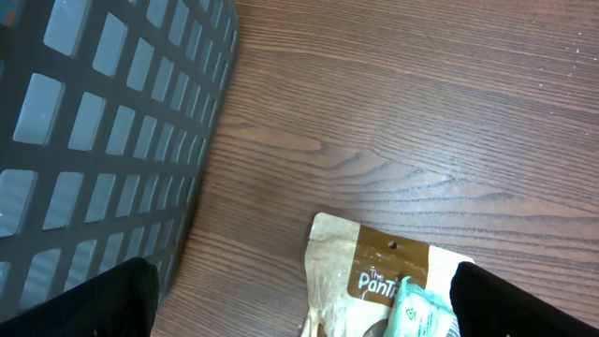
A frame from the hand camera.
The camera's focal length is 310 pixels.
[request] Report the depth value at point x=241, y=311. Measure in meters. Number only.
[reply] 0.309
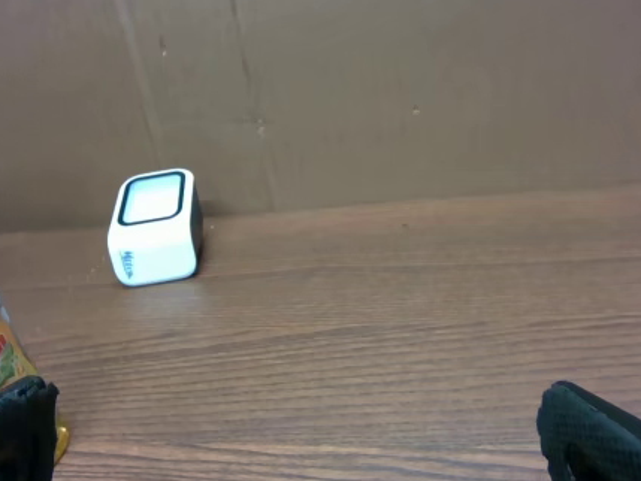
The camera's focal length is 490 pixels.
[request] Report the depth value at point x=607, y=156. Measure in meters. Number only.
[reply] 0.568
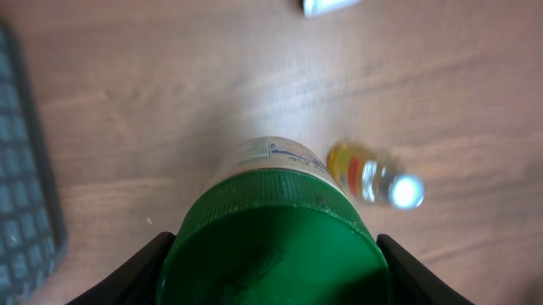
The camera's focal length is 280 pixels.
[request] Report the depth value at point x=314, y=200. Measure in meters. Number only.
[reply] 0.071
